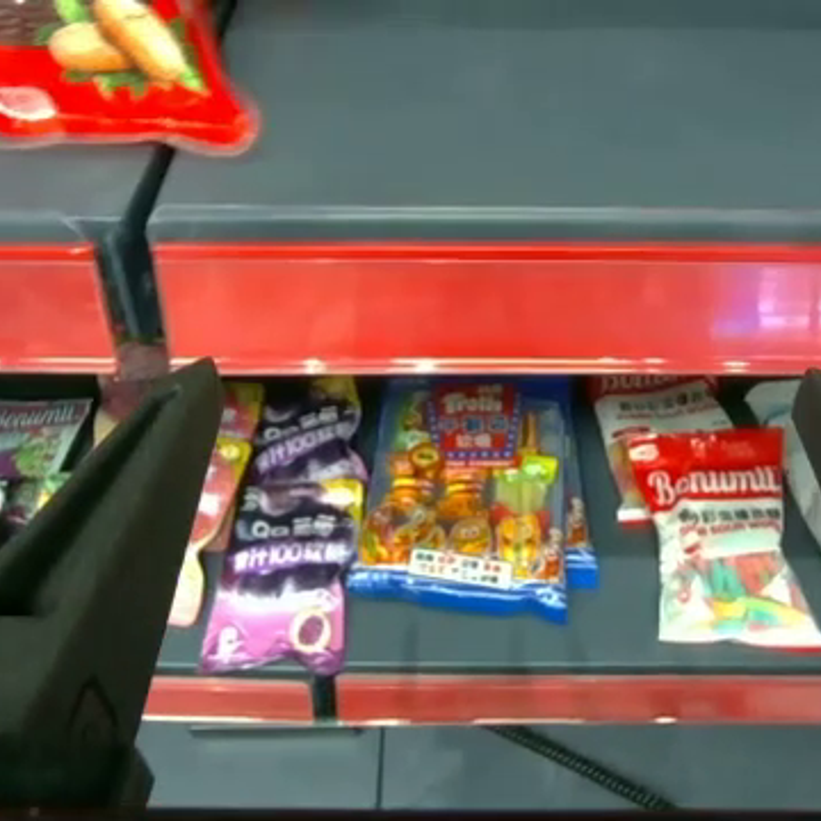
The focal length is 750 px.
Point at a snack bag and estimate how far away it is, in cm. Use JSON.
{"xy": [710, 475], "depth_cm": 59.1}
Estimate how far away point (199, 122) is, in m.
0.239
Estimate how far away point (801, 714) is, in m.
0.535
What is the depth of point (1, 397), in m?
0.681
